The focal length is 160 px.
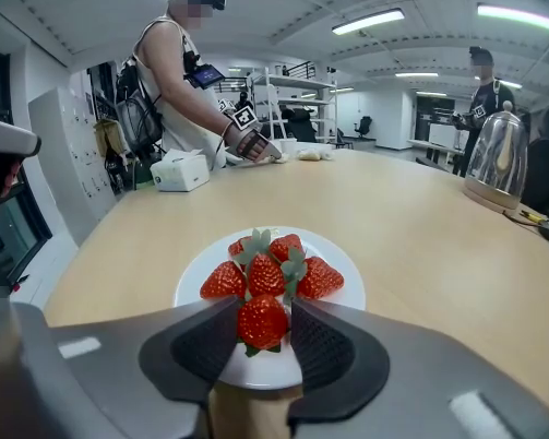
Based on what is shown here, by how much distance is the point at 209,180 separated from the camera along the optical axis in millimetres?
439

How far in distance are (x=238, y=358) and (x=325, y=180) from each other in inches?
14.18

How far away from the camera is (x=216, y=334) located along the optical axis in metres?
0.075

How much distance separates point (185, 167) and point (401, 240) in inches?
16.96

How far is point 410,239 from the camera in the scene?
167mm

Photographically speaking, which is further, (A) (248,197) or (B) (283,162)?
(B) (283,162)

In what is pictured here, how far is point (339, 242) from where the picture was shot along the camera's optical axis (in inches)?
6.97

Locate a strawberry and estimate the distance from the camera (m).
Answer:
(263, 324), 0.095 m

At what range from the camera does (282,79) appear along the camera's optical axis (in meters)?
2.481

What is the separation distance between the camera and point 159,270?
15.4 centimetres

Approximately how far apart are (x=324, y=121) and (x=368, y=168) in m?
4.046

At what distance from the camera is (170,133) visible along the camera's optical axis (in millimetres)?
519

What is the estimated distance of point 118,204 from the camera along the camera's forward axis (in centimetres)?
36.0

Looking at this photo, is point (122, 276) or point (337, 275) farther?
point (122, 276)

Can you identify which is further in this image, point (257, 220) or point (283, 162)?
point (283, 162)

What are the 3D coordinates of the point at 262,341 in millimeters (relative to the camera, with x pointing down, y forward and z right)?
(80, 94, -7)

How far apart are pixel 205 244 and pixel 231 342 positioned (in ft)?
0.414

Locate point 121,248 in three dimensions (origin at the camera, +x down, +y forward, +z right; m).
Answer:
(0.044, 0.189, -0.227)
